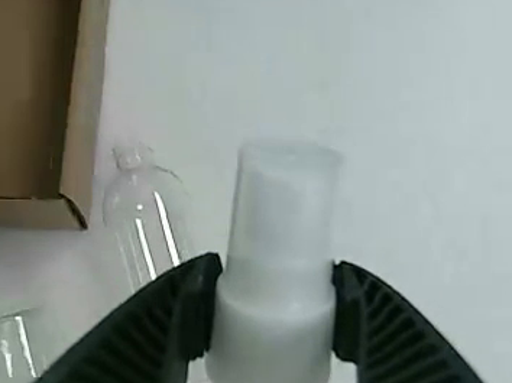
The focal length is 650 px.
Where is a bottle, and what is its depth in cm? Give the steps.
Location: (143, 198)
Edge pixels: (104, 223), (181, 213)
Size in pixels = sqrt((181 - 104)**2 + (223 - 213)**2) = 78 px
Real size ~ 3.9 cm
Depth = focal length * real size / size in pixels = 650 * 3.9 / 78 = 32.5 cm
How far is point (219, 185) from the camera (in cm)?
34.4
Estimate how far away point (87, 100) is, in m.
0.321
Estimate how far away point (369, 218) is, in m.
0.350
